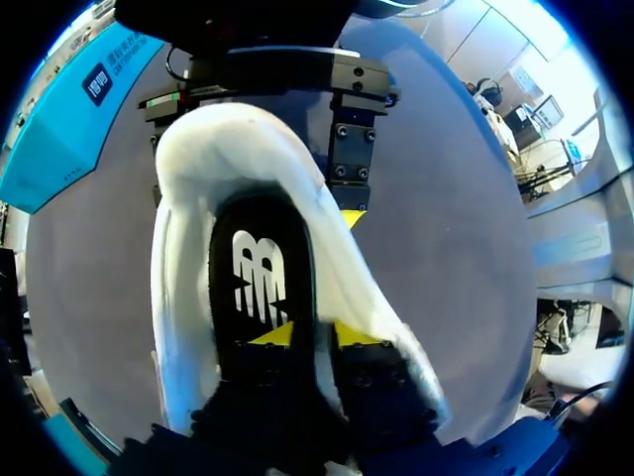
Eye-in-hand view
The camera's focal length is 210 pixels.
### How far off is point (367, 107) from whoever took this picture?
Approximately 7.6 cm

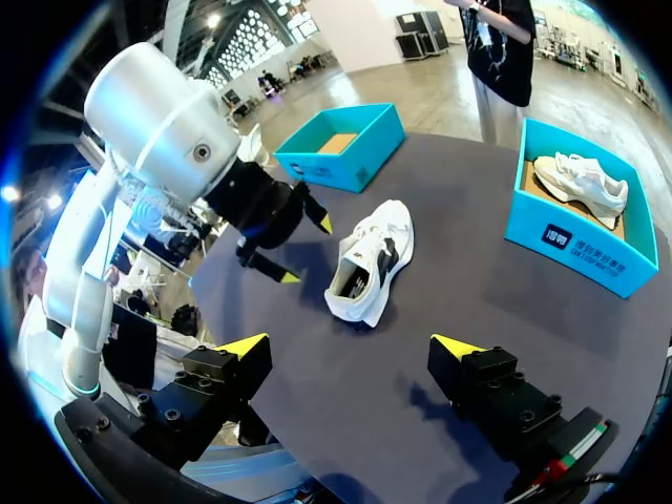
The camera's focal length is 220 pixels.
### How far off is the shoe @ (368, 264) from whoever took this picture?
Approximately 38.0 cm

